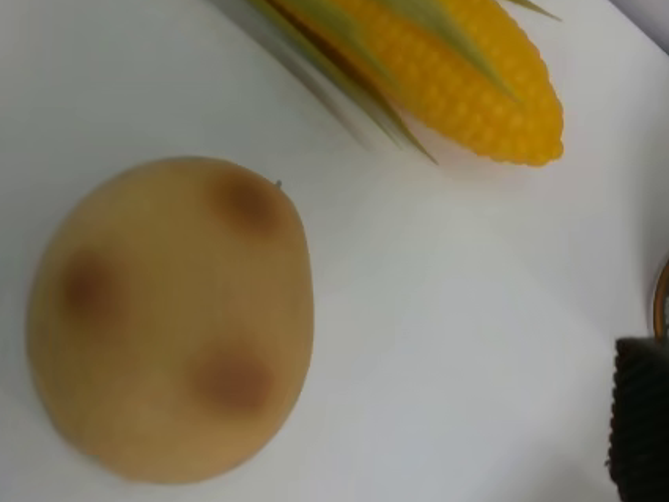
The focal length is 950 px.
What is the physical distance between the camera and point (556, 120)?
0.725 ft

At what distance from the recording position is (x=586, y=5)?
265 mm

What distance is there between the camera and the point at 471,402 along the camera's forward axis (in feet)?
0.787

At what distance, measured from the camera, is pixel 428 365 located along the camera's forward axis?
23.8cm

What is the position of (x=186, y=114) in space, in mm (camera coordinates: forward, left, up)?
(235, 37, 34)

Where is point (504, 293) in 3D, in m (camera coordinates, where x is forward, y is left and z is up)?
(0.248, -0.044, -0.011)

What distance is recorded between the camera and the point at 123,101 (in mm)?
231

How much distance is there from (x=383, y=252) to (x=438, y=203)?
0.020m

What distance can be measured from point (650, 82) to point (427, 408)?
4.45 inches

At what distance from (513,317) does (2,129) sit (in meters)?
0.136

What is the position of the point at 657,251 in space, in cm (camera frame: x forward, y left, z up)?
(26.4, -8.8, 0.0)

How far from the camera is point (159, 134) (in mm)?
232

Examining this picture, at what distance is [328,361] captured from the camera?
233 millimetres

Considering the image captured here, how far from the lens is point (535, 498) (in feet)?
0.784

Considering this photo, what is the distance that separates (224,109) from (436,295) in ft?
0.235

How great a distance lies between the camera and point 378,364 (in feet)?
0.772

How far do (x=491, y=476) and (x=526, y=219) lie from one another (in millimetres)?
67

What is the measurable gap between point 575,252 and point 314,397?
0.081m
